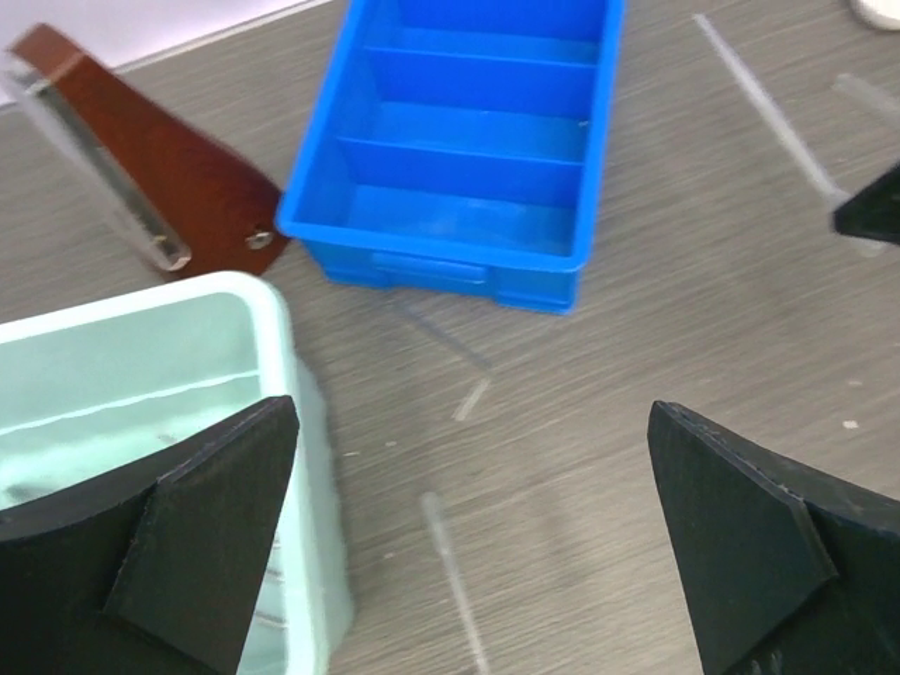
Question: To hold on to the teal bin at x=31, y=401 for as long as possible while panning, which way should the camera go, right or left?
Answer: left

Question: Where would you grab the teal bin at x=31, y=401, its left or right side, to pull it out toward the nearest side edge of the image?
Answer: left

